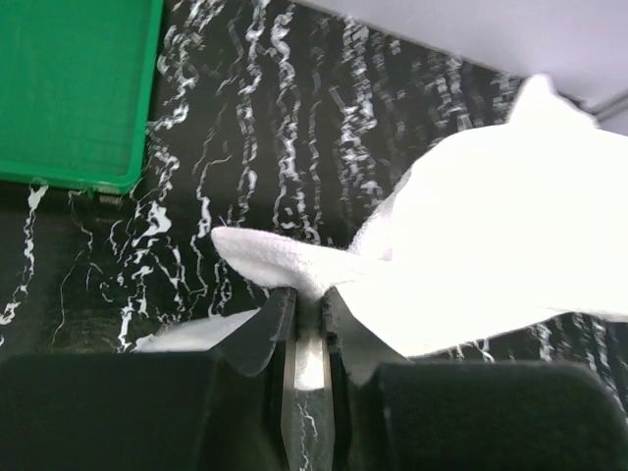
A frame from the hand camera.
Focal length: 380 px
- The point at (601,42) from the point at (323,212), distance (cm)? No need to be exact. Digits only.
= 65
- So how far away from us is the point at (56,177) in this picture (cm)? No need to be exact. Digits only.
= 40
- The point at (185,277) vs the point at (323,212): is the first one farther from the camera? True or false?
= false
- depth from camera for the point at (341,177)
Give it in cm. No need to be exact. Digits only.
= 56
